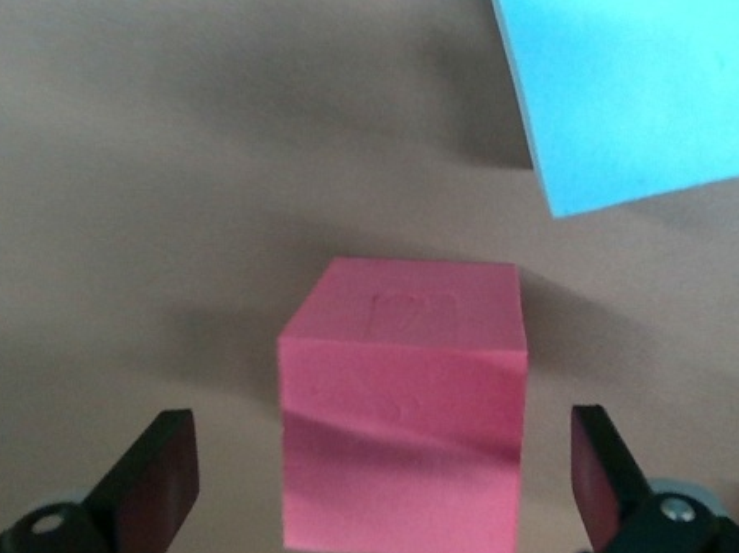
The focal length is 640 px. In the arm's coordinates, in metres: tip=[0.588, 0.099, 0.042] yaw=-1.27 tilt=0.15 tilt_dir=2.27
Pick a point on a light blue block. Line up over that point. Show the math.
Light blue block: pixel (650, 9)
Spot straight below the gripper: (384, 417)
Error right in the picture ≈ 0.058 m
Error up in the picture ≈ 0.099 m
Picture right, in the arm's axes = (cos(yaw), sin(yaw)) = (cos(-1.27), sin(-1.27)) = (0.296, -0.955)
Picture up, in the arm's axes = (-sin(yaw), cos(yaw)) = (0.955, 0.296)
Move = error right × picture right + error up × picture up = 0.058 × (0.296, -0.955) + 0.099 × (0.955, 0.296) = (0.112, -0.026) m
Goal = tip + move = (0.588, 0.099) + (0.112, -0.026) = (0.700, 0.073) m
Length of the move = √(0.112² + (-0.026)²) = 0.115 m
Lined up before the move (within 0.02 m)? 0.115 ≥ 0.02, so no
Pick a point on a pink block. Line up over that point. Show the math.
Pink block: pixel (402, 354)
Spot straight below the gripper: (384, 417)
Error right in the picture ≈ 0.008 m
Error up in the picture ≈ 0.027 m
Picture right, in the arm's axes = (cos(yaw), sin(yaw)) = (cos(-1.27), sin(-1.27)) = (0.296, -0.955)
Picture up, in the arm's axes = (-sin(yaw), cos(yaw)) = (0.955, 0.296)
Move = error right × picture right + error up × picture up = 0.008 × (0.296, -0.955) + 0.027 × (0.955, 0.296) = (0.028, 0.000) m
Goal = tip + move = (0.588, 0.099) + (0.028, 0.000) = (0.616, 0.099) m
Length of the move = √(0.028² + 0.000²) = 0.028 m
Lined up before the move (within 0.02 m)? 0.028 ≥ 0.02, so no
